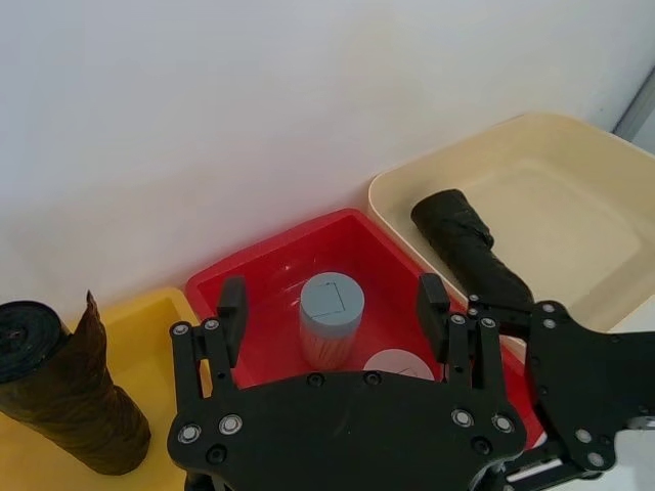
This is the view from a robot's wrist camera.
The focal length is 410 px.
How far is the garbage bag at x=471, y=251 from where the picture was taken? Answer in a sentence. The picture puts the garbage bag at x=471, y=251 at a depth of 41.3 cm.
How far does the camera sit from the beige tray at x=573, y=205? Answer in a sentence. From where the picture was taken, the beige tray at x=573, y=205 is about 53.1 cm away.
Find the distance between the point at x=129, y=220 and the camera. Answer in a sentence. The distance from the camera to the point at x=129, y=220 comes out to 29.5 cm.
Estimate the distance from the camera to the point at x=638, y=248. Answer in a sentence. By my estimate, the point at x=638, y=248 is 48.1 cm from the camera.
